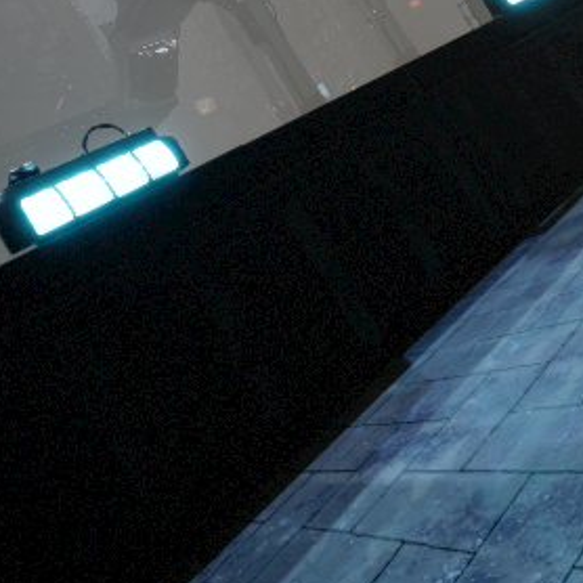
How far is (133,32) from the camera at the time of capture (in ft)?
141

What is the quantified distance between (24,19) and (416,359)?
2453 inches

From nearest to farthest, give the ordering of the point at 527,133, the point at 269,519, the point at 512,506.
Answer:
the point at 512,506 < the point at 269,519 < the point at 527,133

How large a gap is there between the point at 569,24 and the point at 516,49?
48.0 inches

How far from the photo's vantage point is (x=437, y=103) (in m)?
6.02

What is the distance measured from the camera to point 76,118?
159 feet

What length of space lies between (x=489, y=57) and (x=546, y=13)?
1.69m

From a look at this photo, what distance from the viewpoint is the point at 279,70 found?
4297 centimetres

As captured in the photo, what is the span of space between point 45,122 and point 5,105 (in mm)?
3691

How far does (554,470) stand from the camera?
270 centimetres

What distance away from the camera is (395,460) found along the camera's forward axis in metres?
3.66

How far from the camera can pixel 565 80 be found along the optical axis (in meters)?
7.12

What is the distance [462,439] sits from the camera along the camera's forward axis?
134 inches

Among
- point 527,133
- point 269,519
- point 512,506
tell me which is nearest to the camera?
point 512,506

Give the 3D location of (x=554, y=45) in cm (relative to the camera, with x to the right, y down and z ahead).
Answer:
(304, -284, 719)

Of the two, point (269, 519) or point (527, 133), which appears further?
point (527, 133)

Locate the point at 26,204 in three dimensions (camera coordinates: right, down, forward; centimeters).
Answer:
(-164, -57, 424)

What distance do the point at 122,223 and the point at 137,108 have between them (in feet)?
160

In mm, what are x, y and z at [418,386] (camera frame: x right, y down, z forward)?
(815, 561, 4415)

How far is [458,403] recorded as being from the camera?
3.80m

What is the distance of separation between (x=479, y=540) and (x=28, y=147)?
161 ft
